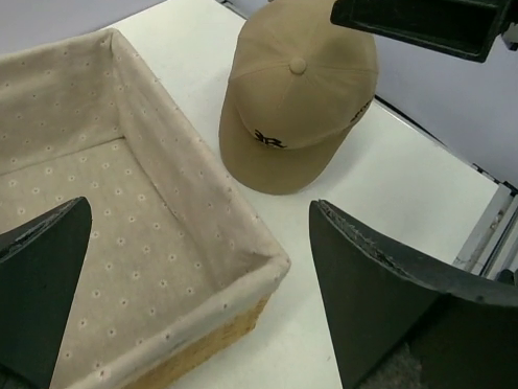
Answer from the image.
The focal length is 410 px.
Input: Which is closest to the pincers, the little top button at pixel (297, 65) or the basket at pixel (0, 138)?
Output: the little top button
